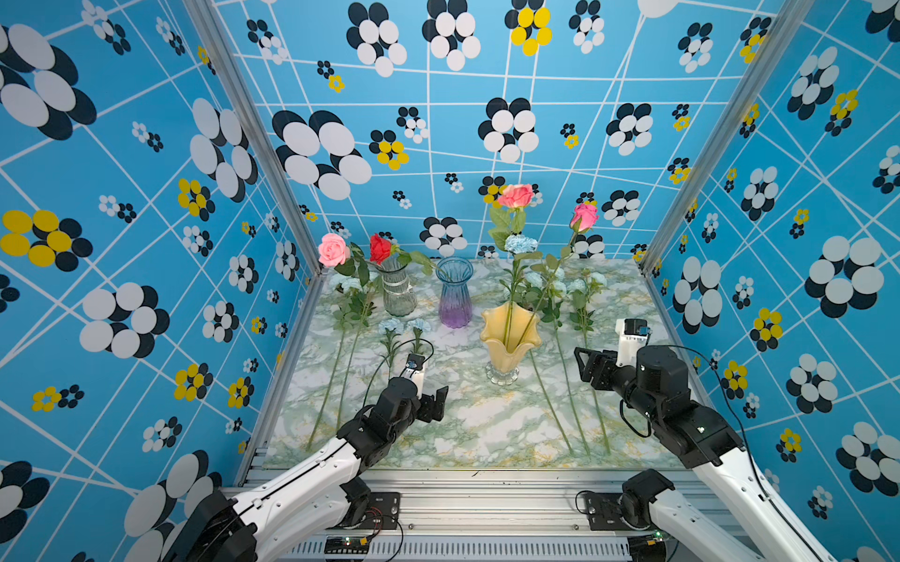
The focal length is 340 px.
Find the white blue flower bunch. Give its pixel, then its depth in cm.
(561, 351), 100.3 cm
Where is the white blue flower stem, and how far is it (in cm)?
(558, 422), 87.6 cm
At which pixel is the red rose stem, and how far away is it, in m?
(381, 247), 0.847 m
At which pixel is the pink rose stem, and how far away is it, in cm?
(333, 251), 68.0 cm
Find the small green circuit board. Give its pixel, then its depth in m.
(332, 545), 0.732 m
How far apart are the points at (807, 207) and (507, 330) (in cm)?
66.1
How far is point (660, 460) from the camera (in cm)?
82.0
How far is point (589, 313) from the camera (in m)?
1.088
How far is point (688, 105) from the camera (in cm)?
85.6
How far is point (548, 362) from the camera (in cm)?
98.6
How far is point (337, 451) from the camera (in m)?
0.563
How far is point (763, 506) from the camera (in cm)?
43.6
